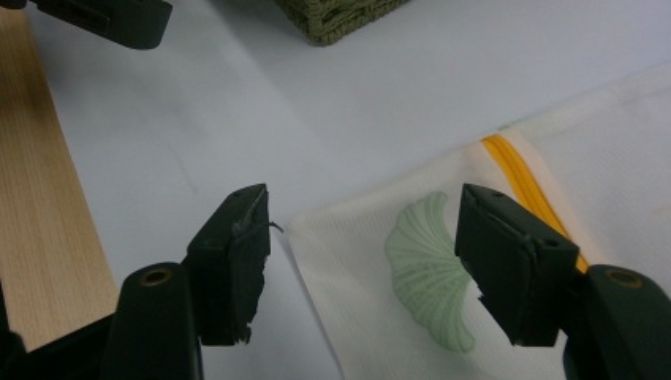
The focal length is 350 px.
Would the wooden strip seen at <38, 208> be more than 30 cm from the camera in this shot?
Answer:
No.
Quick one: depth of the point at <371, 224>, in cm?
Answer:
About 14.2 cm.
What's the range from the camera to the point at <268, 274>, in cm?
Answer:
About 13.6 cm.
